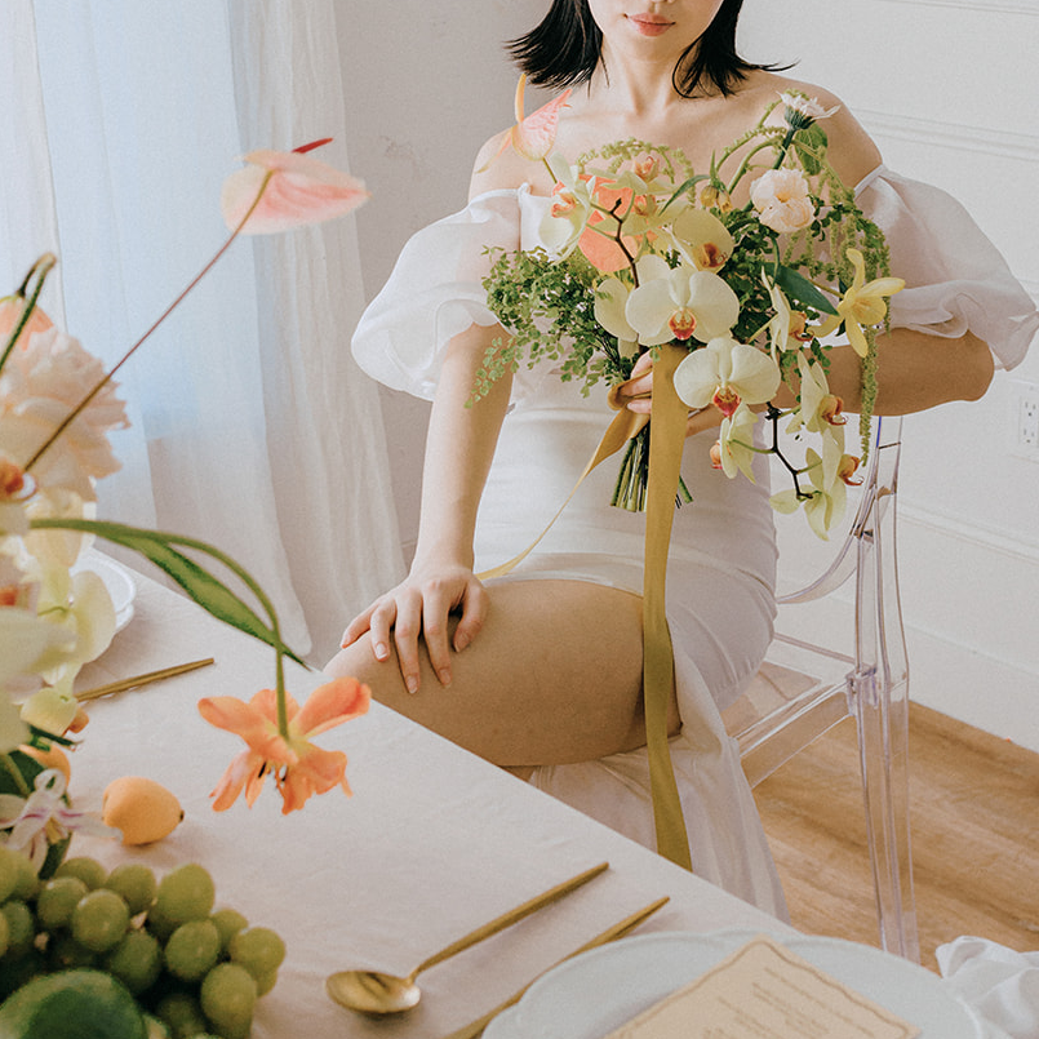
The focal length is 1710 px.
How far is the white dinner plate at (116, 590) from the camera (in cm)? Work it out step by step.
Edges: (84, 551), (131, 620)
Actual span parallel to the image plane ≈ 7.1 cm
Span in pixels = √((131 − 84)² + (620 − 551)²) = 83 px
Depth = focal length × actual span ÷ span in pixels = 1710 × 7.1 ÷ 83 = 146.3 cm
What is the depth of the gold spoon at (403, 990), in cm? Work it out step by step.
Edges: (325, 987), (607, 869)
Actual span parallel to the image plane ≈ 16.5 cm
Span in pixels = √((607 − 325)² + (987 − 869)²) = 306 px
Depth = focal length × actual span ÷ span in pixels = 1710 × 16.5 ÷ 306 = 92.2 cm
